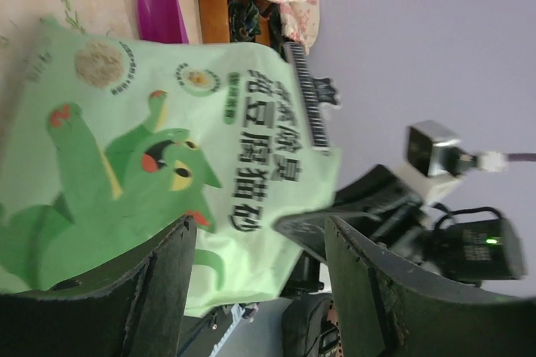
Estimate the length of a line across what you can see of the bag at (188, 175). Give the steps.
Real size ≈ 26.2 cm
Edges: (4, 151), (333, 194)
Size in the image = √((333 − 4)² + (194 − 151)²) = 332 px
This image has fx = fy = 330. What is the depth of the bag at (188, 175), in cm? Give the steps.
Depth = focal length × real size / size in the image = 330 × 26.2 / 332 = 26.0 cm
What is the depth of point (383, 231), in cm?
29.0
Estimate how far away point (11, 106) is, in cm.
28.0
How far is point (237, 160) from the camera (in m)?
0.265
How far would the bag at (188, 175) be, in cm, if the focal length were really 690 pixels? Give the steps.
Depth = focal length × real size / size in the image = 690 × 26.2 / 332 = 54.5 cm
